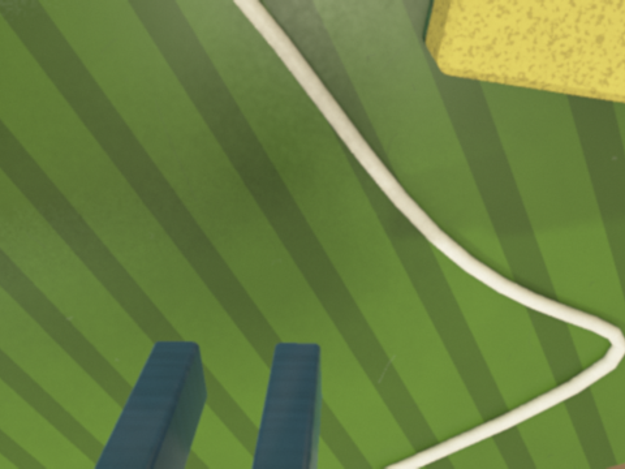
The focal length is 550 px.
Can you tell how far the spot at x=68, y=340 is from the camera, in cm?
20.4 cm.

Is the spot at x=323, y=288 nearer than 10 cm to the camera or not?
No.

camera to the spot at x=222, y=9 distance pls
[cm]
14.3 cm.

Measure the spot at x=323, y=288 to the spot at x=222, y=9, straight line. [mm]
92 mm.

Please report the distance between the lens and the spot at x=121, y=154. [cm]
16.5 cm.

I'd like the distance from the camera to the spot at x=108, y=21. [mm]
146 mm.

